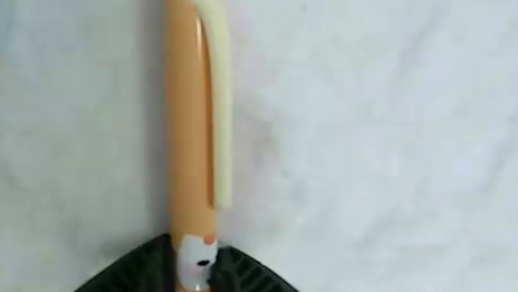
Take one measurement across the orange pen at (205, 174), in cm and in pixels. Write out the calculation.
Actual size ≈ 1.5 cm
Endpoints: (169, 176), (230, 174)
Apparent size = √((230 − 169)² + (176 − 174)²) = 61 px
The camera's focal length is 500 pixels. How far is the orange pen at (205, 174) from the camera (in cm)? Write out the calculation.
Distance = focal length × actual size / apparent size = 500 × 1.5 / 61 = 12.3 cm
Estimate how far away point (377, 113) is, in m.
0.126
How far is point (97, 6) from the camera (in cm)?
11.7
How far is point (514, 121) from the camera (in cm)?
12.7
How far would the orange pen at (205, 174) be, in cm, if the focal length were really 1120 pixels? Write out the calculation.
Distance = focal length × actual size / apparent size = 1120 × 1.5 / 61 = 27.5 cm
